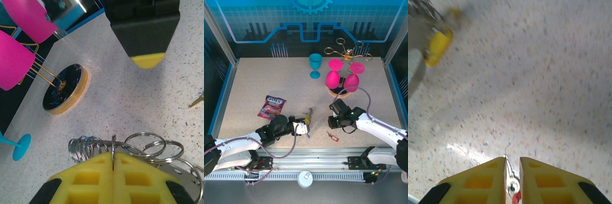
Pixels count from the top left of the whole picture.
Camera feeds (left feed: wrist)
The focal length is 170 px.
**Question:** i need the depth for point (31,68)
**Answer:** 35.7 cm

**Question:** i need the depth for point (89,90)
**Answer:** 39.5 cm

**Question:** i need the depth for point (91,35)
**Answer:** 56.6 cm

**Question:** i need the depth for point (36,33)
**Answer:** 31.3 cm

